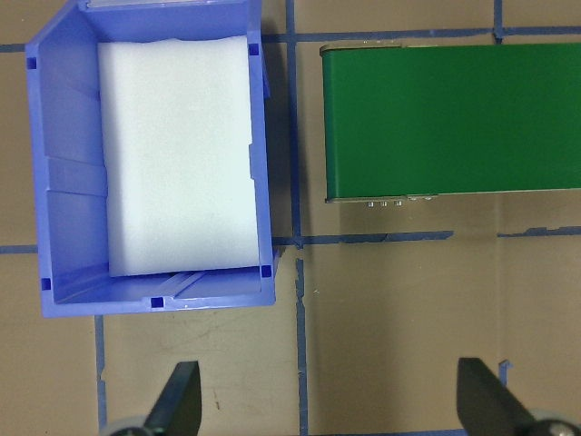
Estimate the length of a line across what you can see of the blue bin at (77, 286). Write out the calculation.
Actual size ≈ 20.1 cm
Edges: (34, 160), (264, 148)
Size in the image = √((264 - 34)² + (160 - 148)²) = 230 px
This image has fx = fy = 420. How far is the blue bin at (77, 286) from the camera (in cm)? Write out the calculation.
Depth = focal length × actual size / size in the image = 420 × 20.1 / 230 = 36.7 cm
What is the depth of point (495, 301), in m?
0.493
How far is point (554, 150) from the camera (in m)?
0.421
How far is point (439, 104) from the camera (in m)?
0.421
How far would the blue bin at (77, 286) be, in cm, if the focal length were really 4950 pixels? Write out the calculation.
Depth = focal length × actual size / size in the image = 4950 × 20.1 / 230 = 432.6 cm
